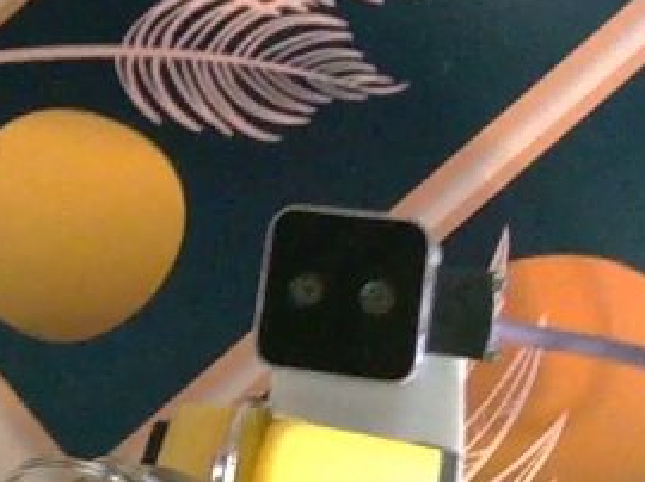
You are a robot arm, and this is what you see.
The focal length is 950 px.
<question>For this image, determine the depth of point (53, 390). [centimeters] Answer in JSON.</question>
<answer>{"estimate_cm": 72.2}</answer>
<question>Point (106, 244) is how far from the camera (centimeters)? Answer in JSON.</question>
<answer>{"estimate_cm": 72.2}</answer>
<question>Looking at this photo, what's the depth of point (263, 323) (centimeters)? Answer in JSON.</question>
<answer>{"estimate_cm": 23.9}</answer>
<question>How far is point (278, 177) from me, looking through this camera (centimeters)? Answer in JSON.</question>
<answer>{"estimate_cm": 71.4}</answer>
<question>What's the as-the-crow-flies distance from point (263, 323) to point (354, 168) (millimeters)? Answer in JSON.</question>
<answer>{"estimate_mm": 479}</answer>
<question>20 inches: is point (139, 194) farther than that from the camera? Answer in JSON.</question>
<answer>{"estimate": true}</answer>
